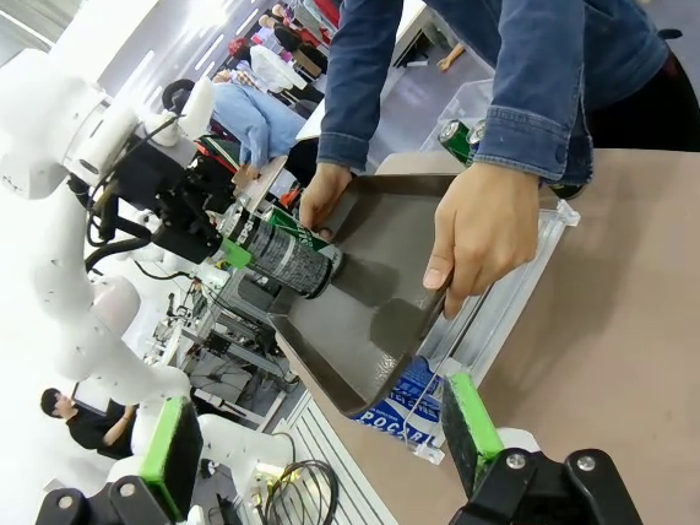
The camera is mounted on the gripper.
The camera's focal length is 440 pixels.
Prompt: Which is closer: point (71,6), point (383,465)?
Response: point (383,465)

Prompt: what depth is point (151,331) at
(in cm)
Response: 302

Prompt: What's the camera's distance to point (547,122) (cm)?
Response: 35

